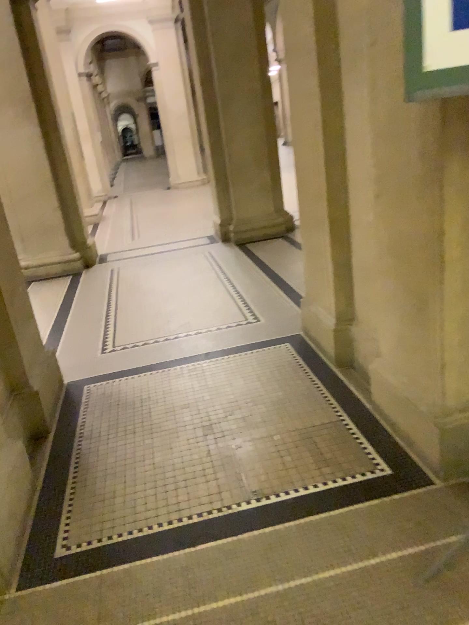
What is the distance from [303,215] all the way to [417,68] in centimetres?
177

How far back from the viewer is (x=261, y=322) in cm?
392

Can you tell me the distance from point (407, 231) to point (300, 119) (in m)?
1.18

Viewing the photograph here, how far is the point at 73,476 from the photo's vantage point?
239 centimetres

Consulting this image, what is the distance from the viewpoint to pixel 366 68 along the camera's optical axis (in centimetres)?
214

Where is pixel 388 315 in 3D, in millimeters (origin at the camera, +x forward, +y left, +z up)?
(2289, -685, -41)

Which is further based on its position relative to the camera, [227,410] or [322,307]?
[322,307]

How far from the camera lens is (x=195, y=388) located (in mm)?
3057

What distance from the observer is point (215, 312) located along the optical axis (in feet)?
13.9

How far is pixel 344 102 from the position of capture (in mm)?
2520

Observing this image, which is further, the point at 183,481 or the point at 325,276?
the point at 325,276

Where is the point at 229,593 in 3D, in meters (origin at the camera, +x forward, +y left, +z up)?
(1.67, 0.01, -0.93)

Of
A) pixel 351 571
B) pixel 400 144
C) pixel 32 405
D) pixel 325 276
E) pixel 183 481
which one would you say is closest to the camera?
pixel 351 571

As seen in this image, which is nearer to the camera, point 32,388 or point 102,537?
point 102,537

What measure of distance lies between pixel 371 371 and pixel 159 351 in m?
1.59

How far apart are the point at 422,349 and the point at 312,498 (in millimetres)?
724

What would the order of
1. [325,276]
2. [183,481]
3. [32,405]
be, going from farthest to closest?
[325,276] > [32,405] > [183,481]

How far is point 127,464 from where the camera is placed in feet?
7.94

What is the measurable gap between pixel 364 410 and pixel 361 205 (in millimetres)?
1010

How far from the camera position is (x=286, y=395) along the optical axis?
284 cm

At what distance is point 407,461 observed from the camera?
2156 mm

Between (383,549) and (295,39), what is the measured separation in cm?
247

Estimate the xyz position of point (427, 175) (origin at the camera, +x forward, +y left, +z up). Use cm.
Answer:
(176, -66, 44)
